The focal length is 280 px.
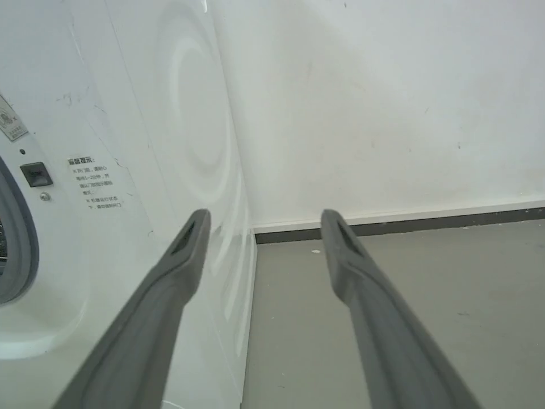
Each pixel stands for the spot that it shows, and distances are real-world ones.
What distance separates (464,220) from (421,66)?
46.1 cm

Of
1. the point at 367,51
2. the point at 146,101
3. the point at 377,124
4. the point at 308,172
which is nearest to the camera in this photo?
the point at 146,101

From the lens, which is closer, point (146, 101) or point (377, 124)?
point (146, 101)

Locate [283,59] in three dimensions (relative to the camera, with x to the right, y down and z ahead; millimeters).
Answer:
(23, -334, 640)

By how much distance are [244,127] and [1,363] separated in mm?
640

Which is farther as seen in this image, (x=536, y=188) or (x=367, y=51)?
(x=536, y=188)

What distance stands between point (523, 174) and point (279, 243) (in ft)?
2.32

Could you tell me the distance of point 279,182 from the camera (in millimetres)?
791

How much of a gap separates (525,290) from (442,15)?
634mm

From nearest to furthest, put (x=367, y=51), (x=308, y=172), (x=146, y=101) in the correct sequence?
(x=146, y=101) → (x=367, y=51) → (x=308, y=172)

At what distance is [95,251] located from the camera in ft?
0.84

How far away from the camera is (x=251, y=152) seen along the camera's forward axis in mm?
751

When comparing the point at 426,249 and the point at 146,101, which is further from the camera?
the point at 426,249

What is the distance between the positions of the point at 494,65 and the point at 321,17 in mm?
413

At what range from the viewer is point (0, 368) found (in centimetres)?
37.7

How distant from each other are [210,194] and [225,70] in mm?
374

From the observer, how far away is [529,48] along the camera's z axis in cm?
61.6

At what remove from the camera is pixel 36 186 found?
0.808 feet

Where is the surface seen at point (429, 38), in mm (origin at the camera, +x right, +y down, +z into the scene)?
(346, -367, 615)

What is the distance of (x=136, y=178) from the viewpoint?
0.23 m

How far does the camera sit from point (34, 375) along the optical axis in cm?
38.1

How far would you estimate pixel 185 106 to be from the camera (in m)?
0.36

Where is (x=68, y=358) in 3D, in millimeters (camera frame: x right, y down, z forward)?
(-272, 206, 350)
